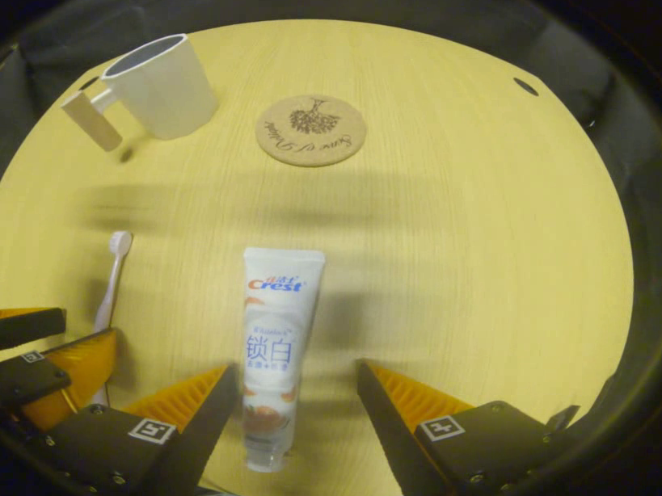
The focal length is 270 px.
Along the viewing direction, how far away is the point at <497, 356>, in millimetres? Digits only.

164

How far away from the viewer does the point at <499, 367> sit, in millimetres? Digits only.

162

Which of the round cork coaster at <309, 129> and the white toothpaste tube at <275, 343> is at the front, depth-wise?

white toothpaste tube

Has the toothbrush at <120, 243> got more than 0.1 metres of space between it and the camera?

yes

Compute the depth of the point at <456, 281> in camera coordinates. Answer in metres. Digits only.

0.181

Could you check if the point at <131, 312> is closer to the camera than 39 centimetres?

yes

